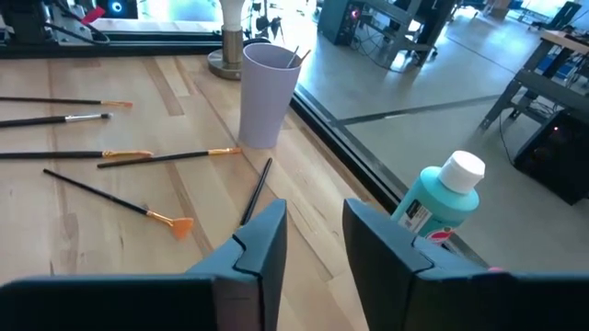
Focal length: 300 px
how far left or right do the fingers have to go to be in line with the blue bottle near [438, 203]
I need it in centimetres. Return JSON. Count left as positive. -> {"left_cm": -10.3}
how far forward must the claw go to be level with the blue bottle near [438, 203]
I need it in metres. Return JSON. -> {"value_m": 0.111}
